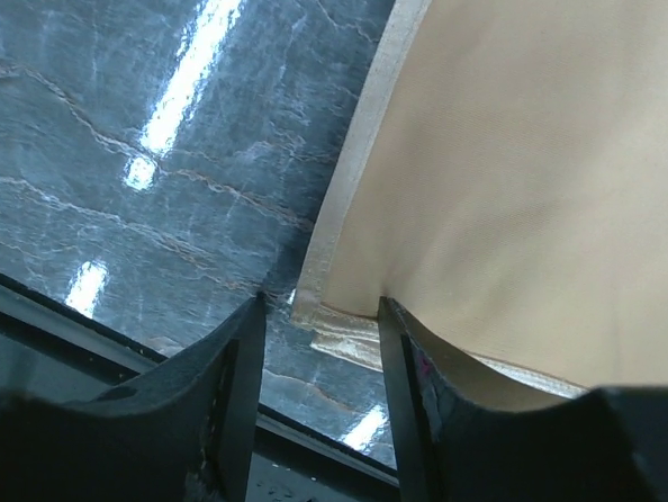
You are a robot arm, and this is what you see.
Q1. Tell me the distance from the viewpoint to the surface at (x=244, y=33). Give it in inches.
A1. 4.6

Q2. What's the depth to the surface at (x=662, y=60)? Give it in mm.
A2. 120

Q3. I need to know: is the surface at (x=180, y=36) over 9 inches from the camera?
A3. No

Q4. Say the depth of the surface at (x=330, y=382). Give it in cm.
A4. 16.9

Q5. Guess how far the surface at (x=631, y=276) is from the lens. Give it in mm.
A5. 146

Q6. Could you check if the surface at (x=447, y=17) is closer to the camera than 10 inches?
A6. Yes

